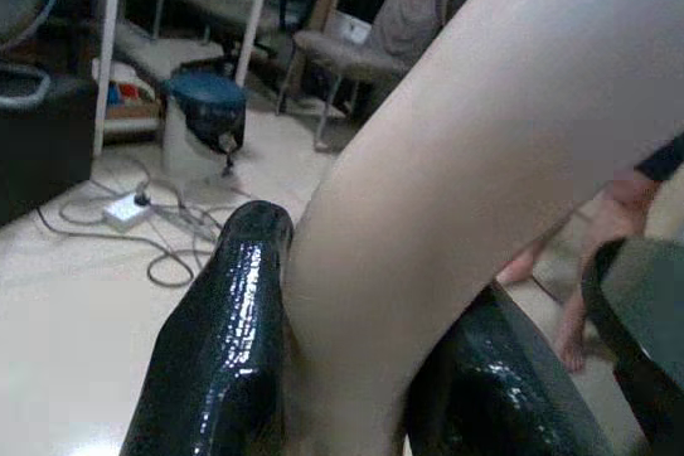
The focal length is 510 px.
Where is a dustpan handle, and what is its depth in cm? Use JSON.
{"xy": [481, 117], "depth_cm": 5.6}
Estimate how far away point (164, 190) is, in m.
1.342
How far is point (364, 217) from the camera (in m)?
0.061
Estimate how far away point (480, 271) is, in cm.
6.1
